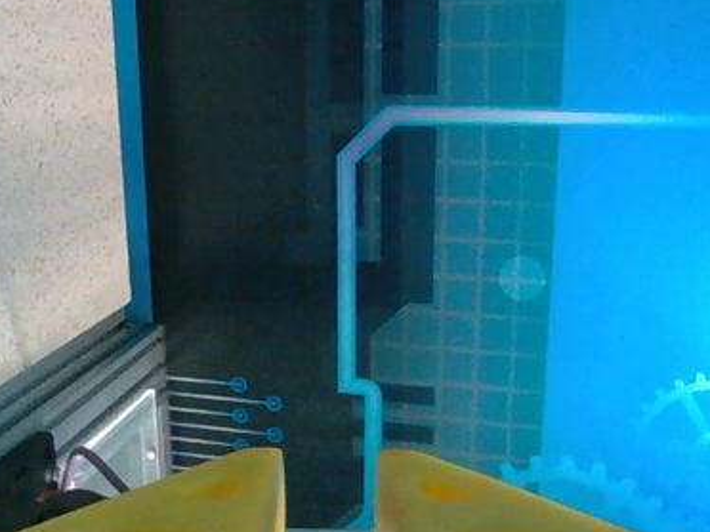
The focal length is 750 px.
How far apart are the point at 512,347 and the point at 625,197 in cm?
17.8

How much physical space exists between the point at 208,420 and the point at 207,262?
0.180m

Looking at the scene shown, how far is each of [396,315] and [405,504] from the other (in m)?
0.676

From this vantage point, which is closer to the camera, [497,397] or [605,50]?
[605,50]

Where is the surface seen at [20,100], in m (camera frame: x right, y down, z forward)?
(-0.254, -0.126, 0.543)

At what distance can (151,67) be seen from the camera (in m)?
0.735

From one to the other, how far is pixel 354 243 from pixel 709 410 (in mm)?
367

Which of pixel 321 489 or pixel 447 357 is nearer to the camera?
pixel 447 357

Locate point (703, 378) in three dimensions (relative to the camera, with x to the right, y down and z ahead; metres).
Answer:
(0.322, 0.103, 0.709)

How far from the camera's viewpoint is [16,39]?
0.534 m

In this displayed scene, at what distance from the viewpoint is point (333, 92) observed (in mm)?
706

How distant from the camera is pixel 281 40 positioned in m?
0.702

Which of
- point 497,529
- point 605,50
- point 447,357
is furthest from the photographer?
point 447,357

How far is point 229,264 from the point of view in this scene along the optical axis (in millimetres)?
774

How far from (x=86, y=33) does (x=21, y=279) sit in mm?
223

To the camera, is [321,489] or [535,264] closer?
[535,264]

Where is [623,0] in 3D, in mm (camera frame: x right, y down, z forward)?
(232, -229, 636)

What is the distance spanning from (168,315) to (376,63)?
1.144 feet

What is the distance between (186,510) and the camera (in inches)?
2.91

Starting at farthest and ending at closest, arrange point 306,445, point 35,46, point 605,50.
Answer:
point 306,445, point 605,50, point 35,46

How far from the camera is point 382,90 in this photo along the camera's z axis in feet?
2.284

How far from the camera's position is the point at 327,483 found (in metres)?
0.818

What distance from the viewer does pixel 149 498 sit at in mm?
76
